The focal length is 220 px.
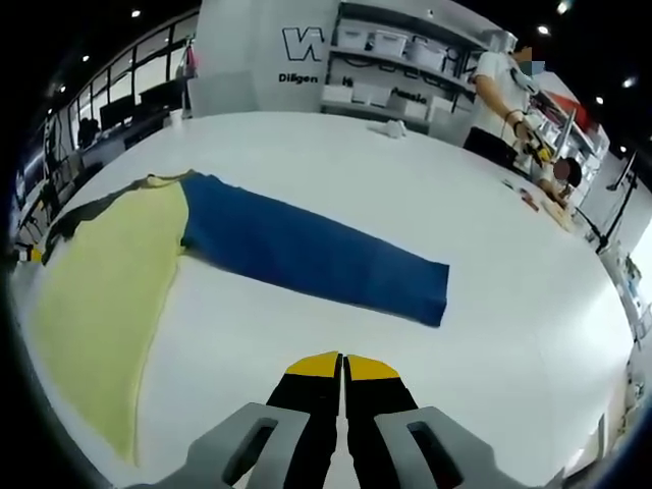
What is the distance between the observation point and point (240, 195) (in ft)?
0.92

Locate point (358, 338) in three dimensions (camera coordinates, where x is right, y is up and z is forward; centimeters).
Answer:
(1.7, -6.9, 16.8)

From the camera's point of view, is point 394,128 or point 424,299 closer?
point 424,299

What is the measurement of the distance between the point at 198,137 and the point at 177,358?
2.199ft

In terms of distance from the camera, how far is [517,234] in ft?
1.12

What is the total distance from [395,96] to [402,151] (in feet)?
6.84

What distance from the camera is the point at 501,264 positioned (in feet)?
0.86

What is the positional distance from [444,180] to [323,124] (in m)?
0.45

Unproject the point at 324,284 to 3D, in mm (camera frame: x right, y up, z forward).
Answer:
(-12, -27, 197)

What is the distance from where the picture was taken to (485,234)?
310 mm

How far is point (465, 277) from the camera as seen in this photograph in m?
0.23

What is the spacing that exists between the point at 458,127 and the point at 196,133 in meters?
1.99

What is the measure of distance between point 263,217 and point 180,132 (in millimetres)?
729

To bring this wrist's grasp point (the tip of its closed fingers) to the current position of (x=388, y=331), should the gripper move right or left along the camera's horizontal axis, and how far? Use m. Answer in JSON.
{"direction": "right", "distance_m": 0.033}

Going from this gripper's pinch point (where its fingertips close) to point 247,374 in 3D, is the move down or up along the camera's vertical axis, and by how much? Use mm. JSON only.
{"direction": "down", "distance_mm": 34}

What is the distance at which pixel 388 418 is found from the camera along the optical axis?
53 mm

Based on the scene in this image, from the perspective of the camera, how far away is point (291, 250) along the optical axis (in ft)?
0.72

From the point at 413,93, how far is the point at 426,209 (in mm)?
2459

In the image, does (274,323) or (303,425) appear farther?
(274,323)

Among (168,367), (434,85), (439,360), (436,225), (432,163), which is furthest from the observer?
(434,85)

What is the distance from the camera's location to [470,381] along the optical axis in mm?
143

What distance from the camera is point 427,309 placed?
0.624 ft

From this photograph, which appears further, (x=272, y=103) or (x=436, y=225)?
(x=272, y=103)

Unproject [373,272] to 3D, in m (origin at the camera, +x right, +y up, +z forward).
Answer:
(0.037, -0.017, 0.215)

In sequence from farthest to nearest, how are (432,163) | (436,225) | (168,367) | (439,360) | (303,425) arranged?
1. (432,163)
2. (436,225)
3. (439,360)
4. (168,367)
5. (303,425)

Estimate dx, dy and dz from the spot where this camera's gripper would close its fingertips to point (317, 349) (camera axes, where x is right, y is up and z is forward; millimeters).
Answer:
(-27, -19, 30)

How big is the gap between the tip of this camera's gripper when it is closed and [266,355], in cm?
7.2
